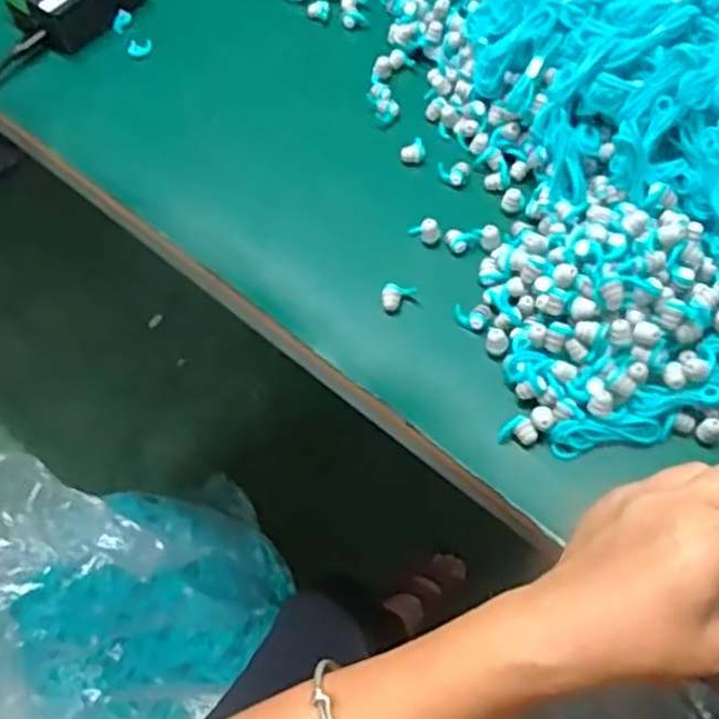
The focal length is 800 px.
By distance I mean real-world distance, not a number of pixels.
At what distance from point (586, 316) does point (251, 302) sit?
0.18m

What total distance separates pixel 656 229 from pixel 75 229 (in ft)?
3.87

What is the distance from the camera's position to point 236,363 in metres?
1.27

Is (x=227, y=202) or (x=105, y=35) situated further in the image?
(x=105, y=35)

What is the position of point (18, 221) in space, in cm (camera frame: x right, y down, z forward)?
(-59.2, -23.8, 141.9)

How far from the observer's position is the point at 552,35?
470 millimetres

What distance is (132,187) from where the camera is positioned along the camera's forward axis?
1.701 ft

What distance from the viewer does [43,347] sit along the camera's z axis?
1.34 m

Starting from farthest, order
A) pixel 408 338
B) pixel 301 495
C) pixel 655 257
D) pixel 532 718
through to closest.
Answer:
pixel 301 495 > pixel 532 718 > pixel 408 338 > pixel 655 257

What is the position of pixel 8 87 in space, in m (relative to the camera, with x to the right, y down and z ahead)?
(-0.241, -0.187, 0.567)

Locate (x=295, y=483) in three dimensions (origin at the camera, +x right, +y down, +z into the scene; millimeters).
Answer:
(-69, 136, 869)

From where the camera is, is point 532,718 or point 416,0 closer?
point 416,0

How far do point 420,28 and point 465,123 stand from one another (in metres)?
0.09

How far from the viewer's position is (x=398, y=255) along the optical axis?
482 mm

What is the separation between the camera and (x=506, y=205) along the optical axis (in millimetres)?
478

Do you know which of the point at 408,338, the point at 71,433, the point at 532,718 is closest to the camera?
the point at 408,338

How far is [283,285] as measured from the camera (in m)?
0.46

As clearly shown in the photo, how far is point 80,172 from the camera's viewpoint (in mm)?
522

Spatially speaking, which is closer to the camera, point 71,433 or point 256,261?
point 256,261

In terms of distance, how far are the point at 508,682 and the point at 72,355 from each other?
1150 millimetres

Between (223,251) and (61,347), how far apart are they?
0.94m

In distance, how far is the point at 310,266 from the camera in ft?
1.57

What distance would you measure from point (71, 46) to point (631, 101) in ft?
1.28
